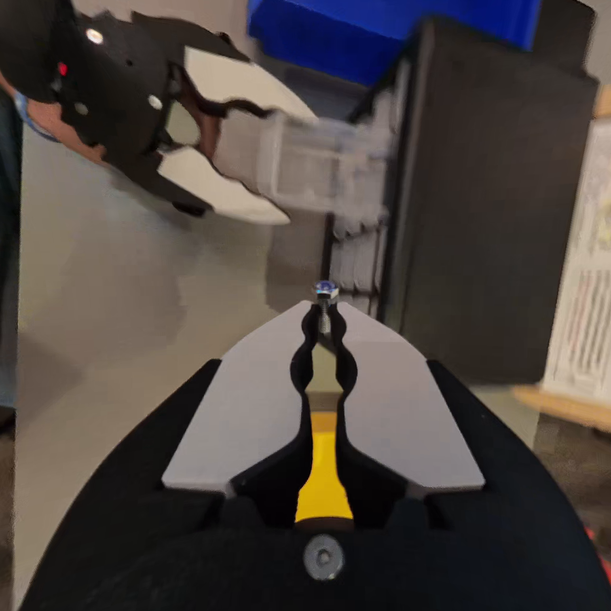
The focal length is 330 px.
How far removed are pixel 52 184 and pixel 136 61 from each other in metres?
0.232

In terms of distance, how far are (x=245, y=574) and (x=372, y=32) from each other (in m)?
0.425

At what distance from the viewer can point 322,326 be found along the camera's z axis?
145 millimetres

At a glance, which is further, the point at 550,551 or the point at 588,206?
the point at 588,206

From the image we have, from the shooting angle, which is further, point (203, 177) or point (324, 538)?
point (203, 177)

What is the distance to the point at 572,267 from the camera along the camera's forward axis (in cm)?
33.0

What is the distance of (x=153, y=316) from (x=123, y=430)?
0.483 ft

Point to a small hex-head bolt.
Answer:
(325, 300)

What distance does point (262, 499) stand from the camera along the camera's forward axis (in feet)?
0.217

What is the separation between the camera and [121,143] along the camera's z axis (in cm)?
22.7

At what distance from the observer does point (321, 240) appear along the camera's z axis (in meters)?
0.440

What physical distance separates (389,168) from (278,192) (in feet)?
0.293

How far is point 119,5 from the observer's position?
0.382m

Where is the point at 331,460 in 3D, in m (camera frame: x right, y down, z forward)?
(0.040, 0.231, 0.460)

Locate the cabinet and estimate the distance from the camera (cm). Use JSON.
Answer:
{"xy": [485, 204], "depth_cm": 24.2}

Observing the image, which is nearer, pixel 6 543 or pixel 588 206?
pixel 588 206

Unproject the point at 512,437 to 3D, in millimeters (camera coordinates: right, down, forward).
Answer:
(47, 30, 67)

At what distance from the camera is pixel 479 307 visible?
0.814 feet

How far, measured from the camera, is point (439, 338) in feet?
0.798
